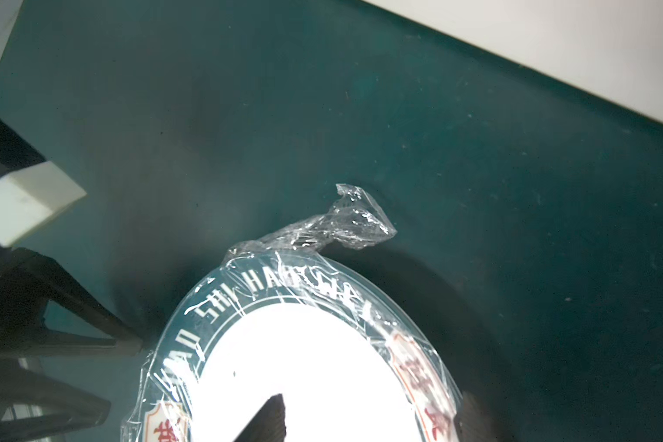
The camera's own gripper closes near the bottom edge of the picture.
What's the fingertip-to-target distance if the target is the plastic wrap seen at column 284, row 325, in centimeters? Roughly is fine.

8 cm.

